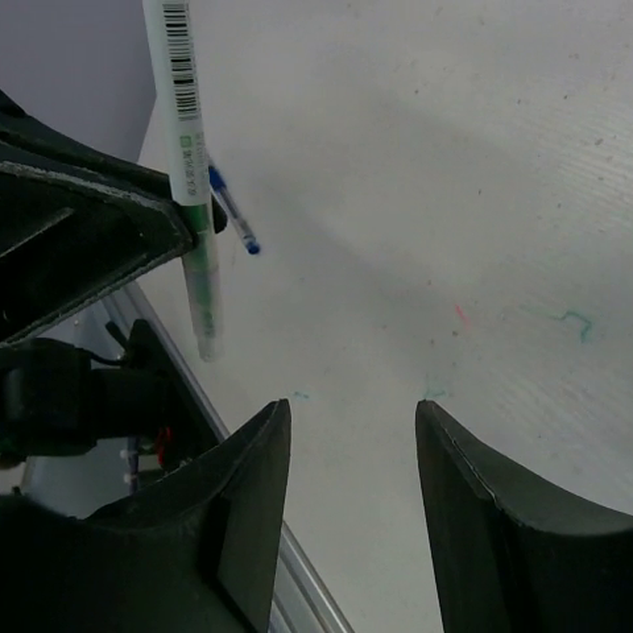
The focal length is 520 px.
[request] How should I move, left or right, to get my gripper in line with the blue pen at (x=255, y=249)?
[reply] Left
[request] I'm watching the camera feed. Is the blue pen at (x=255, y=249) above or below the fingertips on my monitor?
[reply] Above
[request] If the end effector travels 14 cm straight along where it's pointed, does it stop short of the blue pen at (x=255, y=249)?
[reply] Yes
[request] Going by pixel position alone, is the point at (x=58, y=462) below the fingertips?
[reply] Yes
